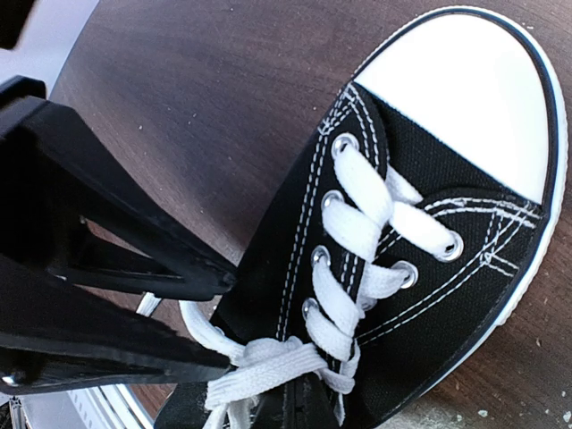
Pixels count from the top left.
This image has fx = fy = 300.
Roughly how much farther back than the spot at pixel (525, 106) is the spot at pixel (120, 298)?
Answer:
13.0cm
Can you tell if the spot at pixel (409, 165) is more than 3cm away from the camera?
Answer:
Yep
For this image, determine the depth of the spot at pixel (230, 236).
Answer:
14.9cm
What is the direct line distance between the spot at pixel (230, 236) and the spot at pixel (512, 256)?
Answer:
12.2cm
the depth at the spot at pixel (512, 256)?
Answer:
6.8cm
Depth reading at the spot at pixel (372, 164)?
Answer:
7.8cm
